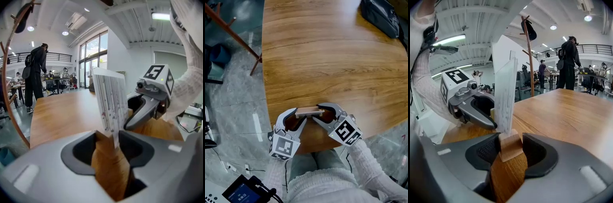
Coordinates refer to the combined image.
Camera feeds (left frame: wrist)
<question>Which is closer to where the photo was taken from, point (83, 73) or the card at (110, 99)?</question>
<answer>Comparing how far point (83, 73) and the card at (110, 99) are from the camera, the nearer is the card at (110, 99).</answer>
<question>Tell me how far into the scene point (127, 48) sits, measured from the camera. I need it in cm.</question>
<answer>Point (127, 48) is at a depth of 209.8 cm.</answer>
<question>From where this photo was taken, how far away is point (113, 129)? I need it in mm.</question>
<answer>Point (113, 129) lies at roughly 85 mm from the camera.</answer>
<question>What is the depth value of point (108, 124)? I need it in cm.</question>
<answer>In this image, the depth of point (108, 124) is roughly 8.0 cm.</answer>
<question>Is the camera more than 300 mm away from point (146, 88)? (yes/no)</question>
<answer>no</answer>
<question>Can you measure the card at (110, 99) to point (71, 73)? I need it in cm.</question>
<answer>In the real scene, the card at (110, 99) and point (71, 73) are separated by 645.1 cm, point to point.</answer>
